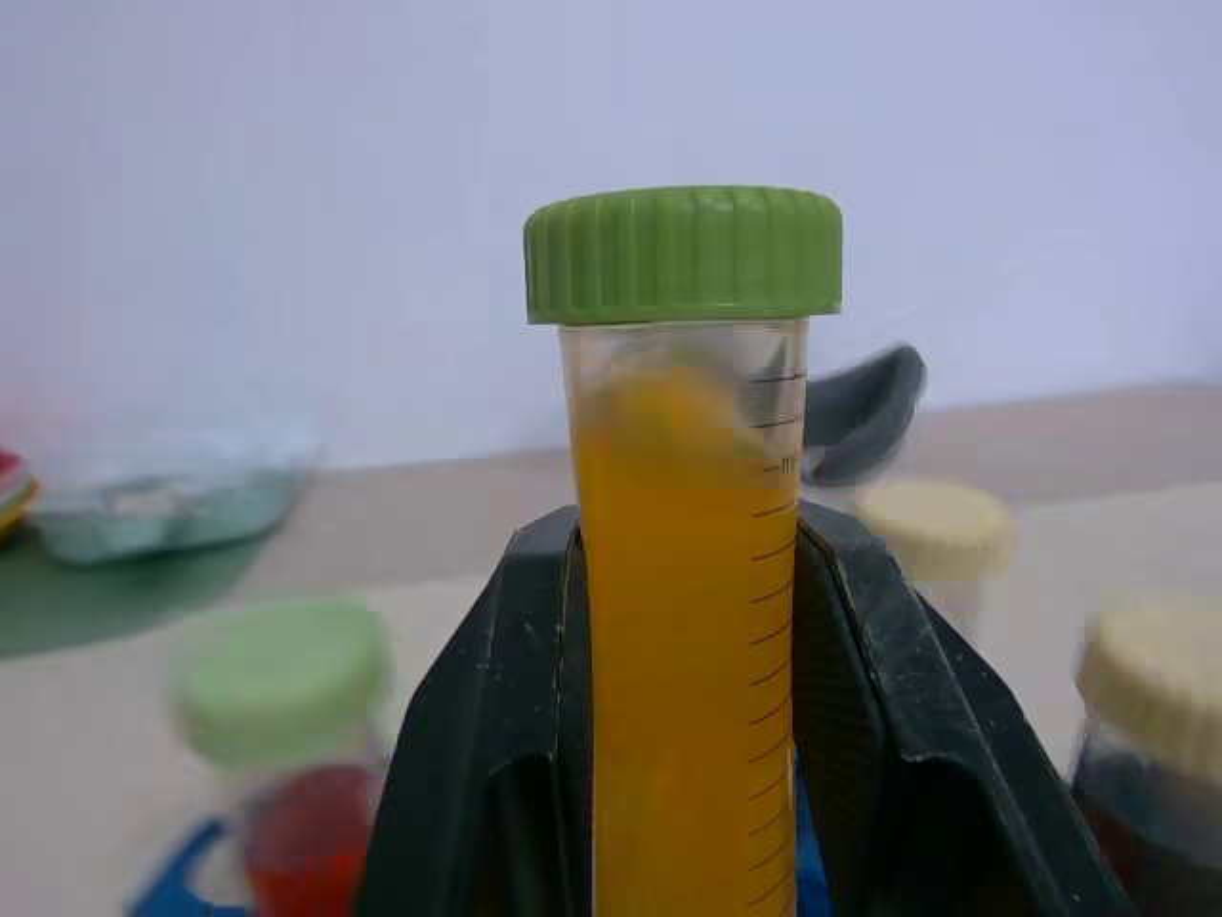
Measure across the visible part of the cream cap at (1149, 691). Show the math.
True size ≈ 2.7 cm
Edge pixels: (1149, 606), (1149, 753)
Size in the image = 753 − 606 = 147 px
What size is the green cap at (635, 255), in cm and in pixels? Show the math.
True size ≈ 3.1 cm
Edge pixels: (525, 259), (840, 249)
Size in the image = √((840 − 525)² + (259 − 249)²) = 315 px
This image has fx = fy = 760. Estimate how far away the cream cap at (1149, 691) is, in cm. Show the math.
Depth = focal length × true size / size in the image = 760 × 2.7 / 147 = 14.0 cm
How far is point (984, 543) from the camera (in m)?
0.173
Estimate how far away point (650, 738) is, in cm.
8.2
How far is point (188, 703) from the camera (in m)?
0.138
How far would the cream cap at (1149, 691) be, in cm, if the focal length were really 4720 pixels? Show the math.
Depth = focal length × true size / size in the image = 4720 × 2.7 / 147 = 86.7 cm
